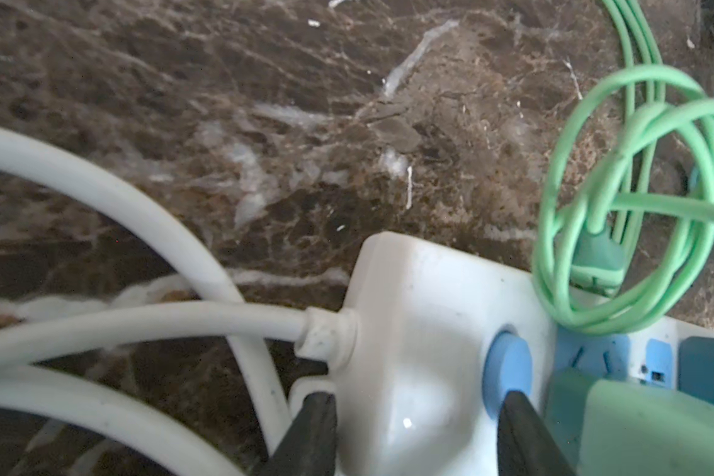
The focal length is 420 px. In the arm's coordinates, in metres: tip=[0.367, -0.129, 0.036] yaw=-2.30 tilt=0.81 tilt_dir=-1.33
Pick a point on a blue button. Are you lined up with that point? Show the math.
Blue button: pixel (510, 364)
Where the gripper would land if lowered vertically: (411, 421)
Gap right in the picture ≈ 0.025 m
Gap up in the picture ≈ 0.009 m
Picture right, in the arm's axes = (cos(yaw), sin(yaw)) = (cos(-2.30), sin(-2.30)) = (-0.666, -0.746)
Picture up, in the arm's axes = (-sin(yaw), cos(yaw)) = (0.746, -0.666)
Move = gap right × picture right + gap up × picture up = 0.025 × (-0.666, -0.746) + 0.009 × (0.746, -0.666) = (-0.010, -0.025) m
Goal = tip + move = (0.367, -0.129) + (-0.010, -0.025) = (0.357, -0.154) m
Distance to move = √((-0.010)² + (-0.025)²) = 0.027 m
Lined up (within 0.02 m)? 0.027 ≥ 0.02, so no
